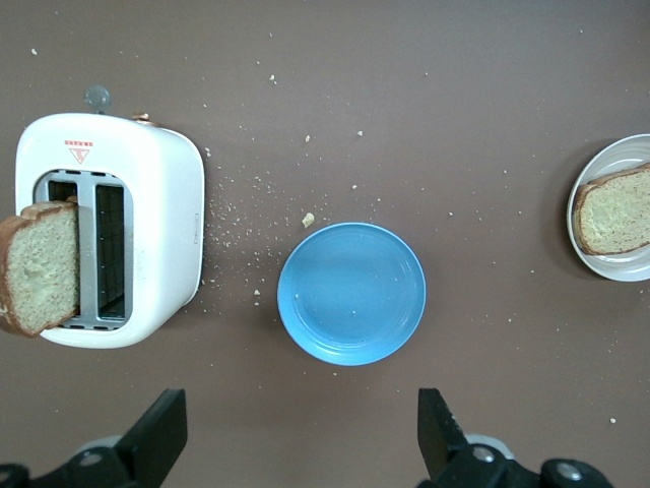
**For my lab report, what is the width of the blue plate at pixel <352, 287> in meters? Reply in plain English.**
The blue plate at pixel <352, 287>: about 0.197 m.

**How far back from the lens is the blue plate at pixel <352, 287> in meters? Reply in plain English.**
About 0.540 m.

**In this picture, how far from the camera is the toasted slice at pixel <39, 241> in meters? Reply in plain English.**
The depth is 0.321 m.

